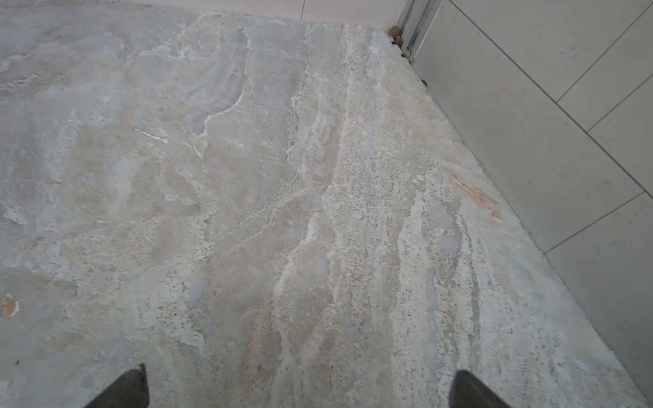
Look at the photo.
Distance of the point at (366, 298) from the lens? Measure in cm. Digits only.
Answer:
19.3
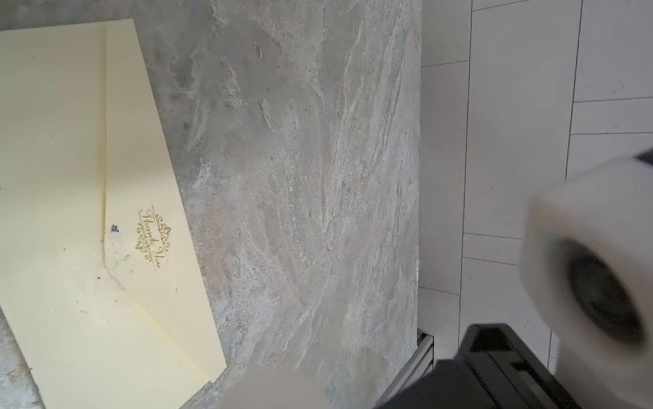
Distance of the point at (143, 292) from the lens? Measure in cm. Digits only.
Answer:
22.2
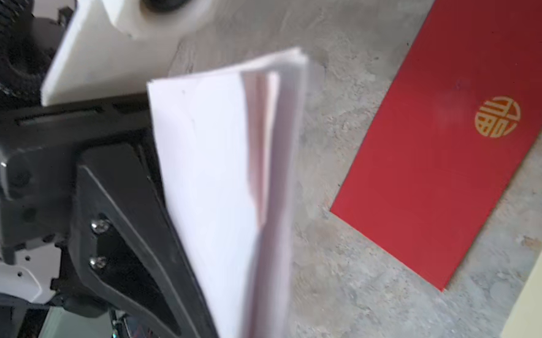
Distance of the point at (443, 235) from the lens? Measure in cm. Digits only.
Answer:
30.5
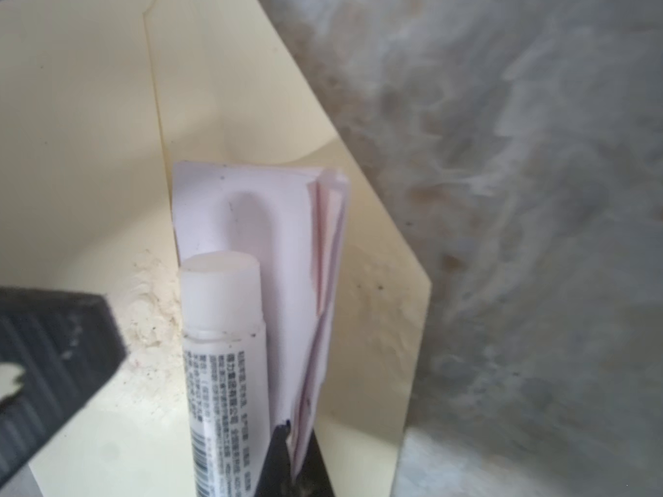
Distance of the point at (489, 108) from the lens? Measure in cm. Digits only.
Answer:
8.0
